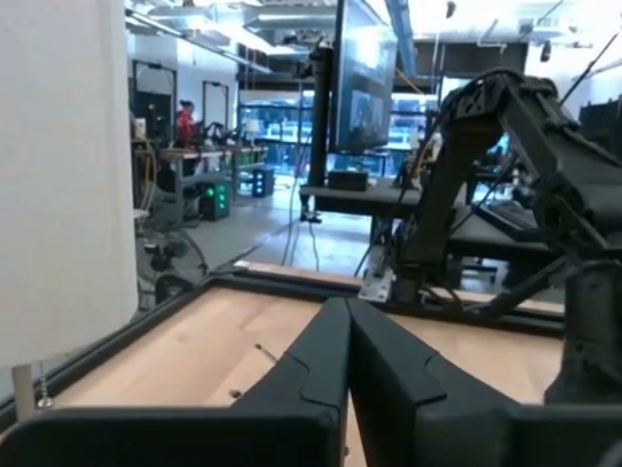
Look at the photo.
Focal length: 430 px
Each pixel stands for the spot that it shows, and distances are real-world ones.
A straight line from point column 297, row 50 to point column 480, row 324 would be 490.5 centimetres long.
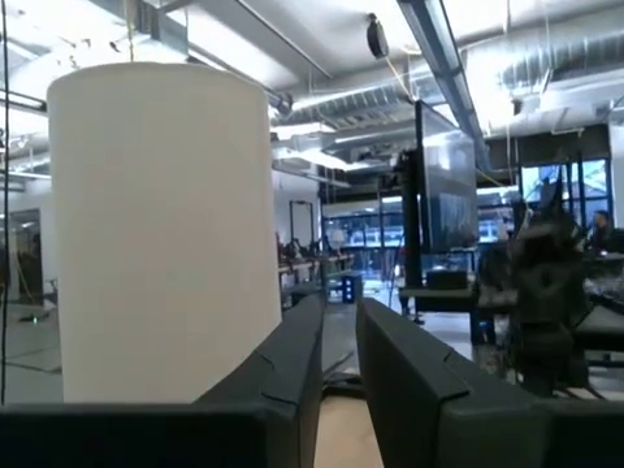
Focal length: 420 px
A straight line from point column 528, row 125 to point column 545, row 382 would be 521.3 centimetres long.
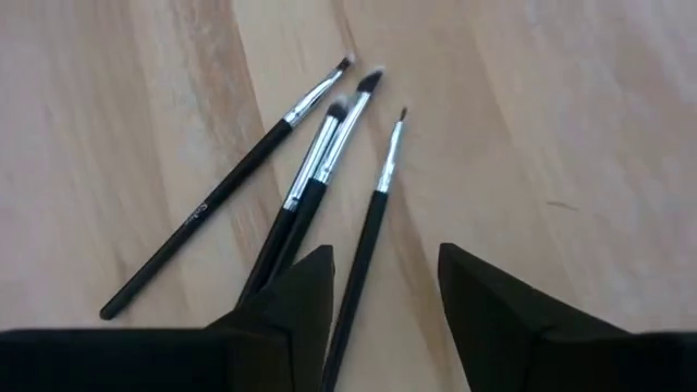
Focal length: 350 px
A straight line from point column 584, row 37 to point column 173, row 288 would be 19.0 centimetres long.
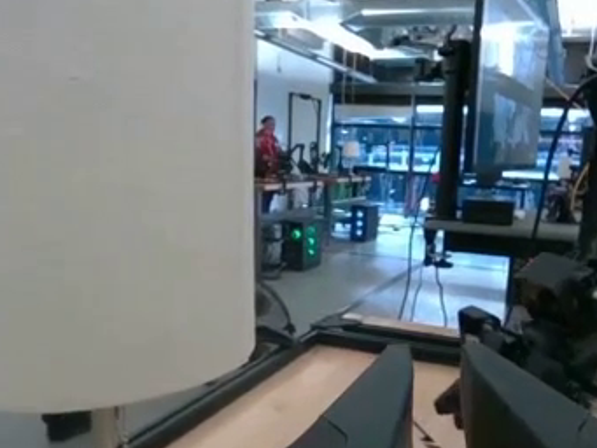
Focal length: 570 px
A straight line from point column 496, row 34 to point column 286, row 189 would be 409.2 centimetres long.
